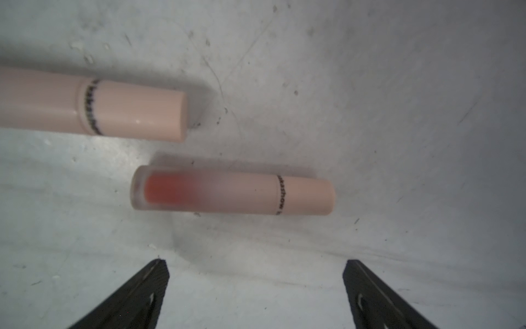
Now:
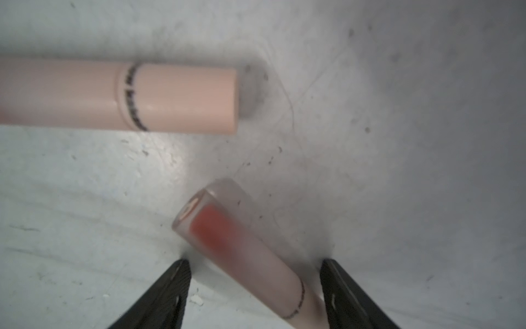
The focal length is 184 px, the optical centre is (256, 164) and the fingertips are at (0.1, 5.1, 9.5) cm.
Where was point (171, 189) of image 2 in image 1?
[123, 152]
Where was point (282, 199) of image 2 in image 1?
[232, 157]
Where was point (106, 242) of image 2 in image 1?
[54, 214]
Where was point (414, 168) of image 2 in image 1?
[335, 125]
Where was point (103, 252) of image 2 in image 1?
[50, 226]
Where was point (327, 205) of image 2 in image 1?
[270, 161]
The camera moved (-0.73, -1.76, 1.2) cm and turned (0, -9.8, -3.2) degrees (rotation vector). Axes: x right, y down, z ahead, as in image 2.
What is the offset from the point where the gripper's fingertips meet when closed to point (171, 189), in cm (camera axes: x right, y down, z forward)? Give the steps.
Match in image 1: (123, 152)
Lens distortion: small
With the camera's turn undone = (123, 152) rotated by (0, 9.8, 3.2) degrees = (167, 147)
Disparity in y = 147 - 189 = -42 px
Pixels from centre = 147 - 164 = -17 px
Depth = (focal length · move down - pixels from centre · move ahead) / disparity = (184 · (-1.76) - (-17) · 1.2) / (-42) = (-323.84 - (-20.4)) / (-42) = -303.44 / (-42) = 7.2 cm
Right of the camera = (x - centre x) · depth / focal length = (171 - 256) · 7.2 / 184 = -3.3 cm
Down from the camera = (y - centre y) · depth / focal length = (189 - 164) · 7.2 / 184 = 1.0 cm
Offset = (right, down, depth) - fingertips = (-3.3, 1.0, 7.2) - (0.1, 5.1, 9.5) = (-3.4, -4.1, -2.3) cm
Would the fingertips close on that exact spot? no
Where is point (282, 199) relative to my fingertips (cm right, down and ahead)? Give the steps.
Match in image 1: (232, 157)
Lens distortion: small
With the camera's turn undone = (232, 157) rotated by (0, 9.8, 3.2) degrees = (264, 157)
Disparity in y = 157 - 199 = -42 px
Pixels from centre = 157 - 164 = -7 px
Depth = (focal length · move down - pixels from centre · move ahead) / disparity = (184 · (-1.76) - (-7) · 1.2) / (-42) = (-323.84 - (-8.4)) / (-42) = -315.44 / (-42) = 7.5 cm
Right of the camera = (x - centre x) · depth / focal length = (282 - 256) · 7.5 / 184 = 1.1 cm
Down from the camera = (y - centre y) · depth / focal length = (199 - 164) · 7.5 / 184 = 1.4 cm
Offset = (right, down, depth) - fingertips = (1.1, 1.4, 7.5) - (0.1, 5.1, 9.5) = (1.0, -3.7, -2.0) cm
Would the fingertips close on that exact spot? no
